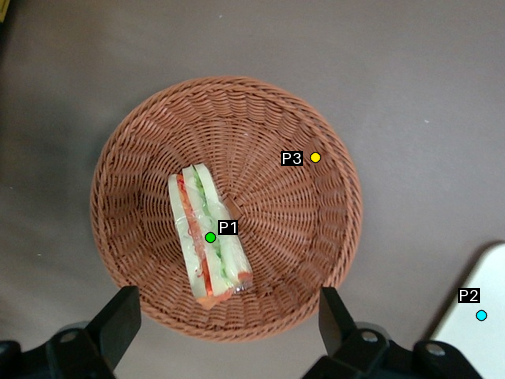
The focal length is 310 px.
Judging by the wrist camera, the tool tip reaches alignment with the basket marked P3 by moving up.
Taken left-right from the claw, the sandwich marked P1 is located 3 centimeters left.
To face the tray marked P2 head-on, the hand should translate 30 centimeters right and 14 centimeters down.
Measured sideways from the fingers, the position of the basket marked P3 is 8 centimeters right.
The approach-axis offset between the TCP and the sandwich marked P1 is 13 centimeters.
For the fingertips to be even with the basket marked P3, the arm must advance 18 centimeters.
